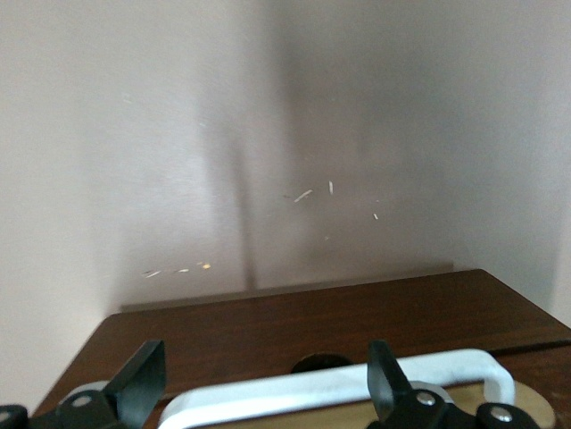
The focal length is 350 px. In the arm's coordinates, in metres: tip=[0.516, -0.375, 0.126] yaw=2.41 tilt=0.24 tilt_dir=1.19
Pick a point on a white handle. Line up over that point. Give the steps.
White handle: pixel (331, 383)
Spot straight below the gripper: (262, 242)
Offset right in the image ≈ 0.029 m
Offset up in the image ≈ -0.013 m
Image right, in the arm's axes = (cos(yaw), sin(yaw)) = (cos(2.41), sin(2.41)) = (-0.744, 0.668)
Image up, in the arm's axes = (-sin(yaw), cos(yaw)) = (-0.668, -0.744)
Move = offset right × image right + offset up × image up = 0.029 × (-0.744, 0.668) + (-0.013) × (-0.668, -0.744) = (-0.013, 0.029) m
Target = tip + move = (0.516, -0.375) + (-0.013, 0.029) = (0.503, -0.346) m
Distance to move = √((-0.013)² + 0.029²) = 0.032 m
Lined up already (within 0.02 m)? 0.032 ≥ 0.02, so no
